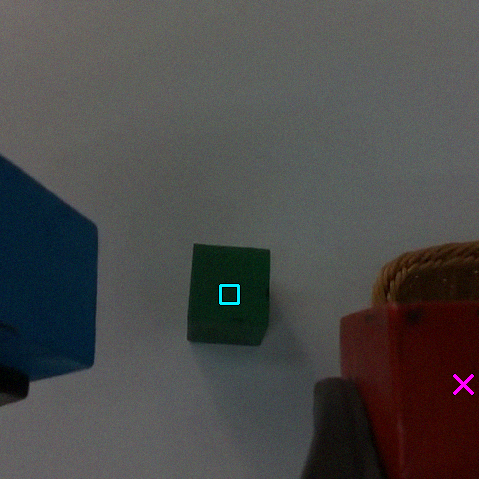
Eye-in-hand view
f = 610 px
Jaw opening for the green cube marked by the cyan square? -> Roughly 4.8 centimetres.
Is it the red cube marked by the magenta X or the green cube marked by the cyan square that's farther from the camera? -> The green cube.
